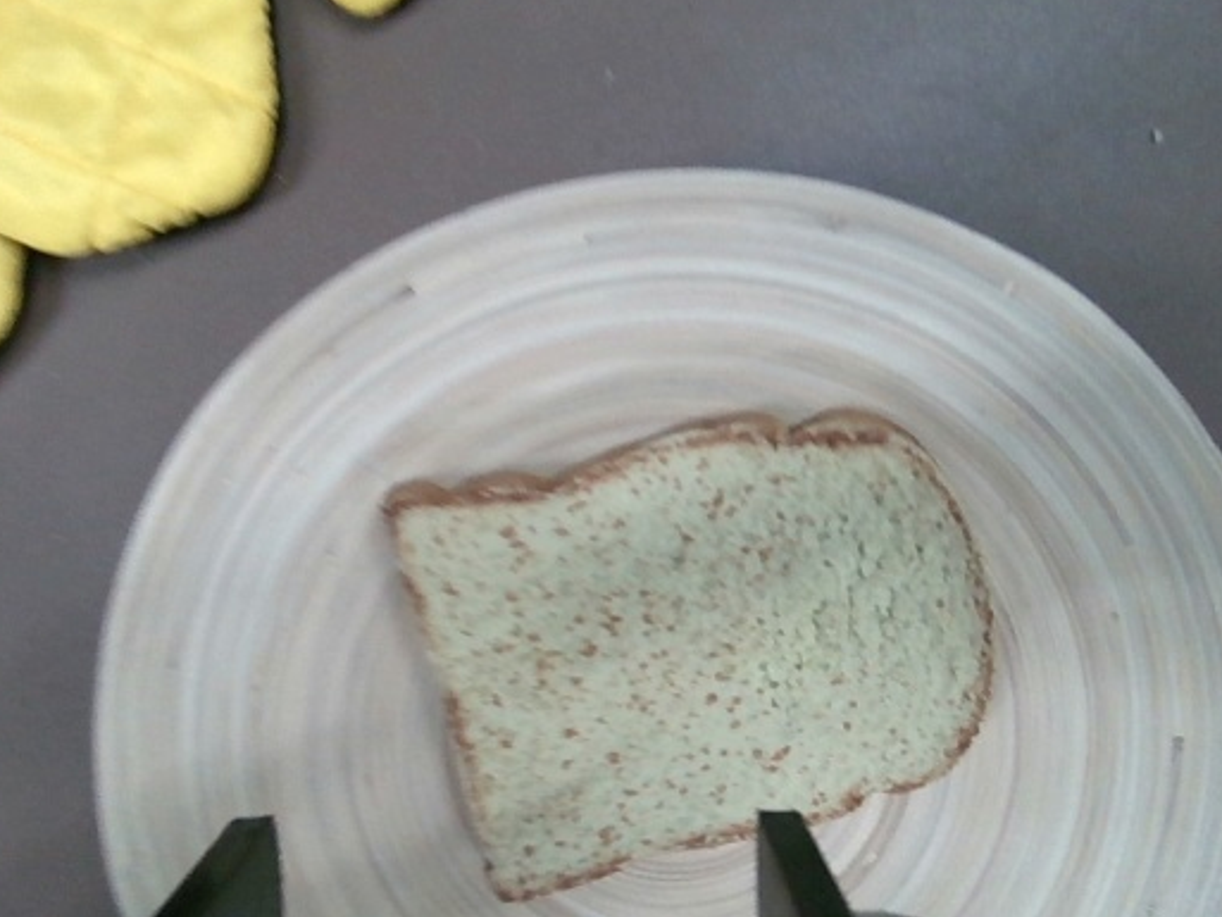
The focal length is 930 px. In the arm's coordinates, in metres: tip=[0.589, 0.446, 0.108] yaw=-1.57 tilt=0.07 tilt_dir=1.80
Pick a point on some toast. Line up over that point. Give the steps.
Toast: at (706, 646)
Where the gripper would land: (556, 696)
Gap right in the image ≈ 0.038 m
Gap up in the image ≈ 0.013 m
Image right, in the arm's axes = (cos(yaw), sin(yaw)) = (cos(-1.57), sin(-1.57)) = (0.001, -1.000)
Image up, in the arm's axes = (-sin(yaw), cos(yaw)) = (1.000, 0.001)
Move = gap right × image right + gap up × image up = 0.038 × (0.001, -1.000) + 0.013 × (1.000, 0.001) = (0.013, -0.038) m
Target = tip + move = (0.589, 0.446) + (0.013, -0.038) = (0.602, 0.408) m
Distance to move = √(0.013² + (-0.038)²) = 0.040 m
Lined up already (within 0.02 m)? 0.040 ≥ 0.02, so no
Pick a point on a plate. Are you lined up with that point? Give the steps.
Plate: at (291, 646)
Where the gripper would land: (556, 696)
Gap right in the image ≈ -0.069 m
Gap up in the image ≈ 0.013 m
Image right, in the arm's axes = (cos(yaw), sin(yaw)) = (cos(-1.57), sin(-1.57)) = (0.001, -1.000)
Image up, in the arm's axes = (-sin(yaw), cos(yaw)) = (1.000, 0.001)
Move = gap right × image right + gap up × image up = -0.069 × (0.001, -1.000) + 0.013 × (1.000, 0.001) = (0.013, 0.069) m
Target = tip + move = (0.589, 0.446) + (0.013, 0.069) = (0.602, 0.515) m
Distance to move = √(0.013² + 0.069²) = 0.070 m
Lined up (within 0.02 m)? 0.070 ≥ 0.02, so no
